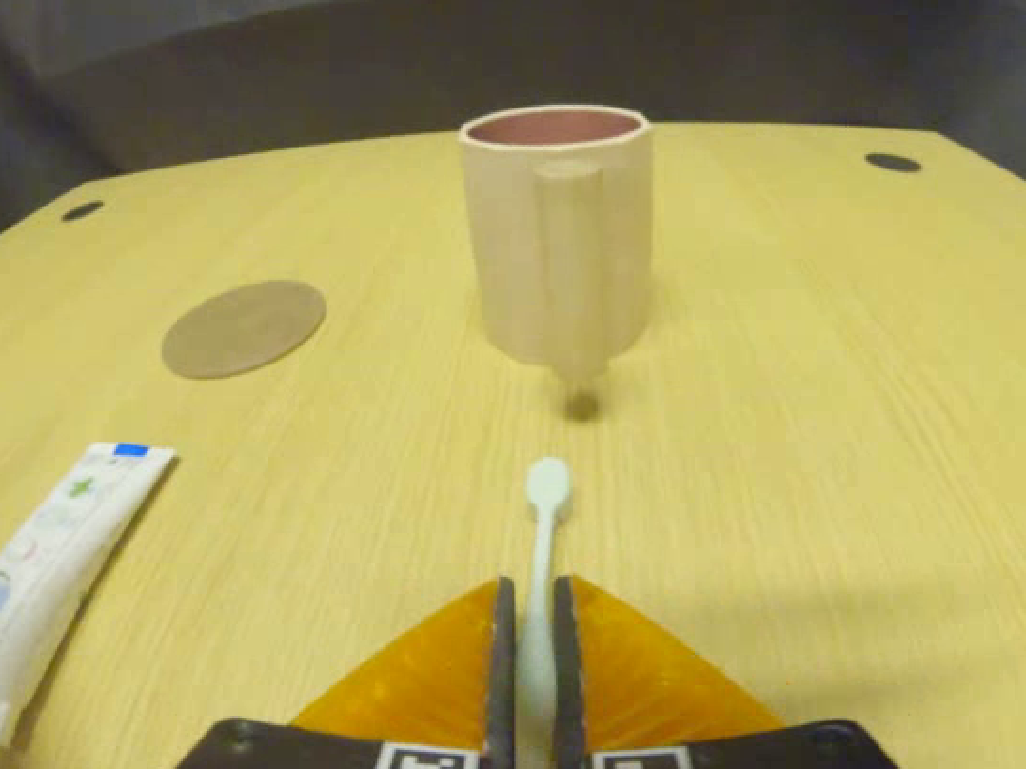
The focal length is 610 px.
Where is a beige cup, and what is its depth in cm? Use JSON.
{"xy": [556, 233], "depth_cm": 18.4}
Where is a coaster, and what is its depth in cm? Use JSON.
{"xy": [244, 328], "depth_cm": 29.8}
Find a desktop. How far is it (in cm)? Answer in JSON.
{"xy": [943, 419], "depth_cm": 20.3}
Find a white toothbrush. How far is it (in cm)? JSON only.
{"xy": [543, 512], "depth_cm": 17.8}
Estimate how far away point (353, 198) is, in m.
0.46
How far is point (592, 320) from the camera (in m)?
0.20
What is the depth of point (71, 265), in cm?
40.9
